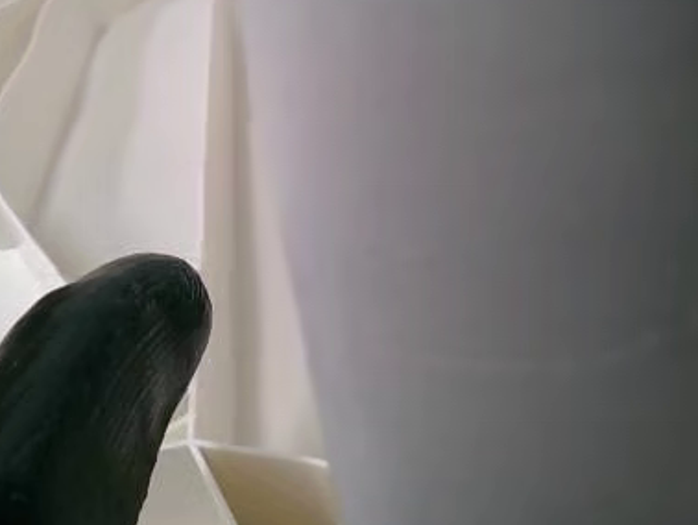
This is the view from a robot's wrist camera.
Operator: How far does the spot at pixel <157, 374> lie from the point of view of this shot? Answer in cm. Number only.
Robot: 8
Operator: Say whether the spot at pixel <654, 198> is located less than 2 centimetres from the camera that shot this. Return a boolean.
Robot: False
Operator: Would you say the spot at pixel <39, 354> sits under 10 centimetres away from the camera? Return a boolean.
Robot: True
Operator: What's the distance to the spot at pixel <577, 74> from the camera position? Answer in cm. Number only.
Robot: 7
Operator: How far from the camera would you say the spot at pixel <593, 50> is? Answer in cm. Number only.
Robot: 6
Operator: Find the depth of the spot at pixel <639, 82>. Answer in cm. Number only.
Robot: 6
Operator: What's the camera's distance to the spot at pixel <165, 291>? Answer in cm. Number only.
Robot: 9
